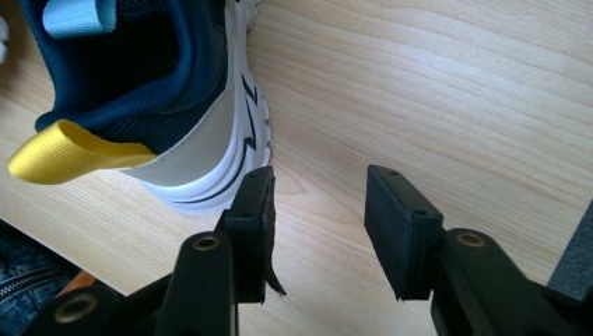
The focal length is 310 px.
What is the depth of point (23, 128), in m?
0.225
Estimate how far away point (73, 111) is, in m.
0.112
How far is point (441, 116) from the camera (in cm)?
17.6
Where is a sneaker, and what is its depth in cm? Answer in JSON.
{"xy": [160, 115], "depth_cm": 10.5}
